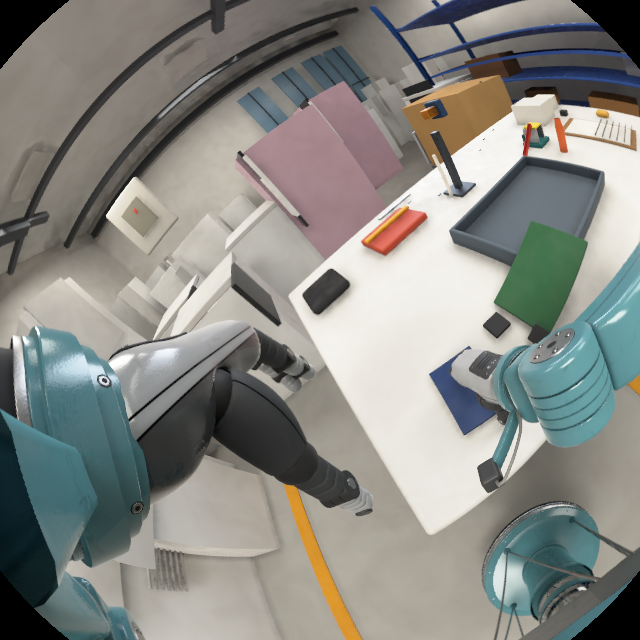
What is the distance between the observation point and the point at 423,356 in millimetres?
432

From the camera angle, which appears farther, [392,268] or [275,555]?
[275,555]

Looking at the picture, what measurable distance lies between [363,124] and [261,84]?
2.893 meters

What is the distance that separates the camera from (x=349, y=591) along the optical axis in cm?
70.1

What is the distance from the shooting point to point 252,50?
2111 millimetres

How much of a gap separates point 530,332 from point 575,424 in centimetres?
29.3

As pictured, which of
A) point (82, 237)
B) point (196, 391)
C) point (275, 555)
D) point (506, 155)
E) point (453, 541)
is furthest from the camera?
point (82, 237)

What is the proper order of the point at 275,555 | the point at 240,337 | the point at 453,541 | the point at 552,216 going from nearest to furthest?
the point at 240,337 < the point at 552,216 < the point at 453,541 < the point at 275,555

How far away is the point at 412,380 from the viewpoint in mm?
417

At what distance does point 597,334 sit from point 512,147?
1.060 m

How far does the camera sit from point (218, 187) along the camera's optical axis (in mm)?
4335

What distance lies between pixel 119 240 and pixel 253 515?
578.5 centimetres

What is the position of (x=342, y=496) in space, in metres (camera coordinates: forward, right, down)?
(0.097, 0.011, 0.086)

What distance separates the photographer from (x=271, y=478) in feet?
4.915

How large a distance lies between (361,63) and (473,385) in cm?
724.0

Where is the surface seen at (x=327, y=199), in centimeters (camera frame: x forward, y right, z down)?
(218.4, 7.3, -117.1)

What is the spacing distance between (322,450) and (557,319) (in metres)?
1.480

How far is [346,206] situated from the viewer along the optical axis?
227.9 cm

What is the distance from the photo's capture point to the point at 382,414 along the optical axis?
414mm

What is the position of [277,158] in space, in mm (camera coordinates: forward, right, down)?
(1843, -381, -1446)

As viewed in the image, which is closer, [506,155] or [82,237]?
[506,155]

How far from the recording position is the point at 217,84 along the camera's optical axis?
3065mm

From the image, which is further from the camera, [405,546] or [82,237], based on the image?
[82,237]
